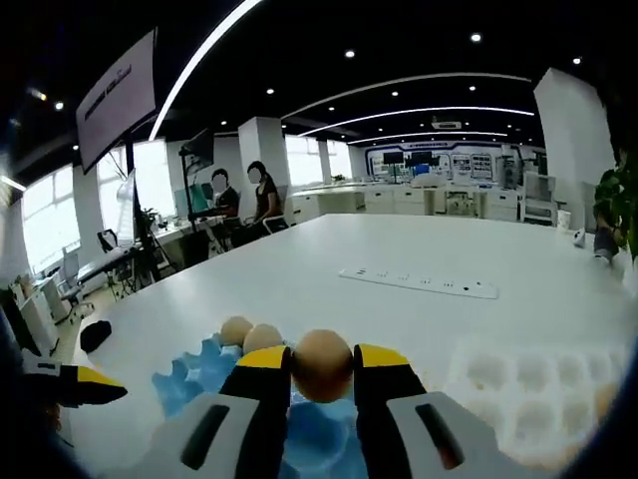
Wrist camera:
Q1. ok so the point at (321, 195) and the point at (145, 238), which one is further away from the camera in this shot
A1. the point at (321, 195)

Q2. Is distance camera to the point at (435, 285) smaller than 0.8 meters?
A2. yes

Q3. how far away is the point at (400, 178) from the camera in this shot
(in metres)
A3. 5.41 meters

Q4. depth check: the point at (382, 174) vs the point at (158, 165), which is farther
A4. the point at (382, 174)

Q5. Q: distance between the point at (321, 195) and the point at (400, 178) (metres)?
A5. 3.27 meters

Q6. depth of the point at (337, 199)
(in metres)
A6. 3.60 meters

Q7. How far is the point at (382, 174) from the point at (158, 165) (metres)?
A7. 6.00 meters

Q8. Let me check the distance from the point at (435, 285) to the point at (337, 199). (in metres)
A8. 3.40 meters

